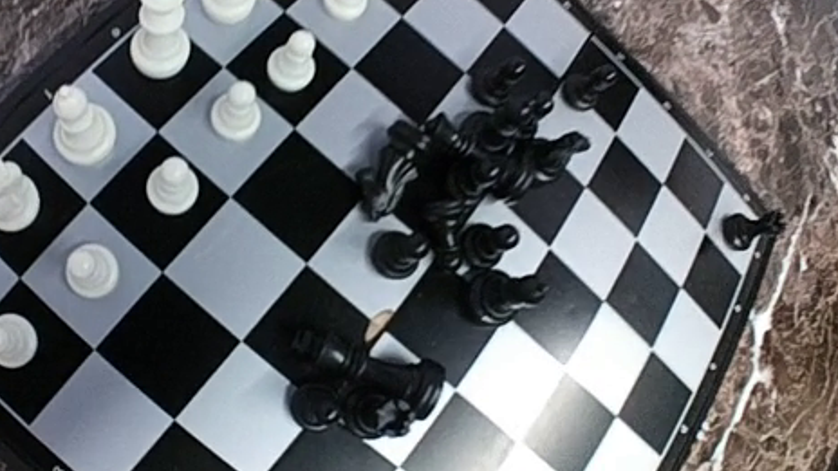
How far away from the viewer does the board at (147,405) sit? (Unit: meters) Around 0.172 meters.
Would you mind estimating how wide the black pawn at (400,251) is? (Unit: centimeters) Around 1.7 centimeters.
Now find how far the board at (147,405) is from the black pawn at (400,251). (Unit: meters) Around 0.091 meters.
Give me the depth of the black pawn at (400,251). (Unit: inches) Around 7.6 inches.
